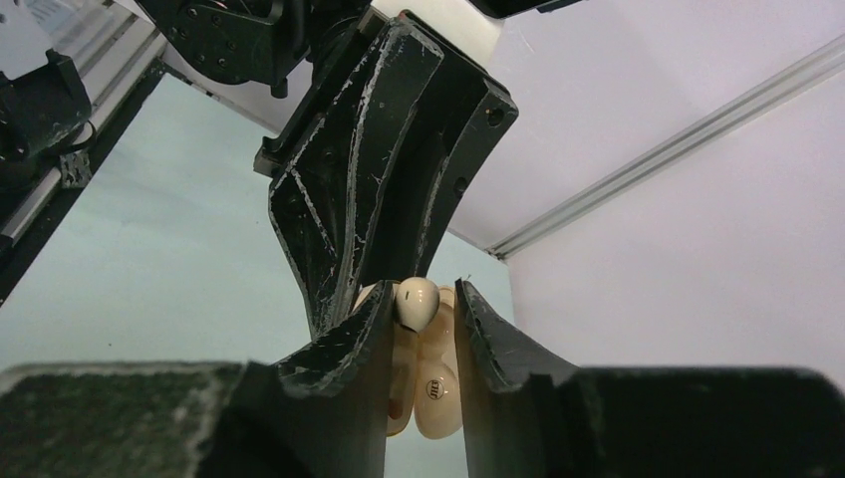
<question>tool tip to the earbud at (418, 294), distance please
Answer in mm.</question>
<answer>13 millimeters</answer>
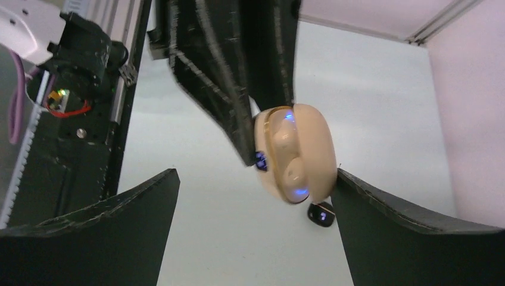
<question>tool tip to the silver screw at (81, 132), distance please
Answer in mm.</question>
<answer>400 millimeters</answer>
